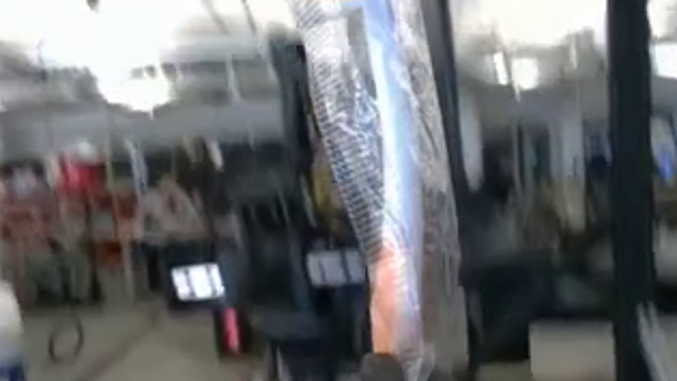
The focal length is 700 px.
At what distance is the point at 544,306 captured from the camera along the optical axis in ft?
2.81

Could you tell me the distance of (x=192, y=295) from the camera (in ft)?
2.19

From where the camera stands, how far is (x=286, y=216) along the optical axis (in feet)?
2.16

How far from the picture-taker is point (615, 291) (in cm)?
78.7

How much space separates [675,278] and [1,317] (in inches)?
37.59

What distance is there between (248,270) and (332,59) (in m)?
0.52

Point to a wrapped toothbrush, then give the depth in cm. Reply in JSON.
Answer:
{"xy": [385, 132], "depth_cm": 12.1}

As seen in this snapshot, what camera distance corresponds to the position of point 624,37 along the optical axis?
75.7cm

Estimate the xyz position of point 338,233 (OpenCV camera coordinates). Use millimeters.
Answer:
(0, 42, 662)

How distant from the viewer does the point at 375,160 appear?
0.12 metres

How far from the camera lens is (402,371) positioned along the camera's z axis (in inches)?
3.88

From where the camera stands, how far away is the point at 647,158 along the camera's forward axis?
30.15 inches

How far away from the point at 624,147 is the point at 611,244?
10.8cm

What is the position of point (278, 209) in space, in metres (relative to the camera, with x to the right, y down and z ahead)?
(-0.057, 0.019, 0.659)
